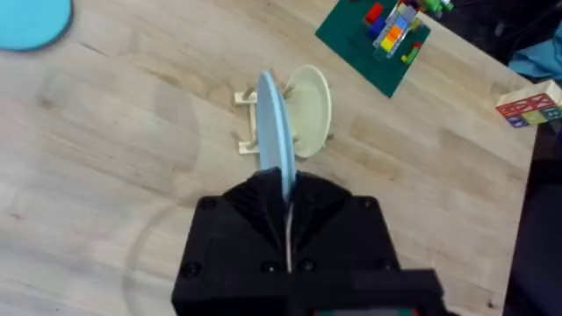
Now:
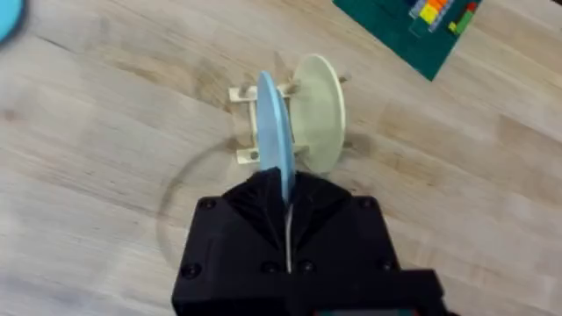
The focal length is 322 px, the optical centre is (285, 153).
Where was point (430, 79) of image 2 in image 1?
[389, 97]
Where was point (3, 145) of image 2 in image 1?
[39, 129]
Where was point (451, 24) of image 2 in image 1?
[403, 56]
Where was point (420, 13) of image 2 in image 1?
[380, 44]
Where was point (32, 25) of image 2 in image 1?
[75, 33]
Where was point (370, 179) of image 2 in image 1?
[344, 173]
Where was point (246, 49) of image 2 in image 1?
[247, 64]
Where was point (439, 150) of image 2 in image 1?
[398, 152]
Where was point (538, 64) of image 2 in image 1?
[468, 91]
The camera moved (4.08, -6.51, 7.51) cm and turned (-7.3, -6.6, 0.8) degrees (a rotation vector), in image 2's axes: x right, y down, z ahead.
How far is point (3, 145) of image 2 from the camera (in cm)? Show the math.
Match in image 1: (39, 129)
Lens distortion: small
Without the rotation = (39, 129) rotated by (7.3, 6.6, -0.8) degrees = (89, 94)
Shift in x = 89 - 3 = 86 px
Pixels from centre = 89 - 285 = -196 px
Depth = (focal length · move right - pixels from centre · move ahead) / shift = (322 · 4.08 - (-196) · 7.51) / 86 = (1313.76 - (-1471.96)) / 86 = 2785.72 / 86 = 32.4 cm
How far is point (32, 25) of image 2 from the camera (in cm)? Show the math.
Match in image 1: (75, 33)
Lens distortion: small
Without the rotation = (75, 33) rotated by (7.3, 6.6, -0.8) degrees = (113, -4)
Shift in x = 113 - 32 = 81 px
Pixels from centre = 113 - 285 = -172 px
Depth = (focal length · move right - pixels from centre · move ahead) / shift = (322 · 4.08 - (-172) · 7.51) / 81 = (1313.76 - (-1291.72)) / 81 = 2605.48 / 81 = 32.2 cm
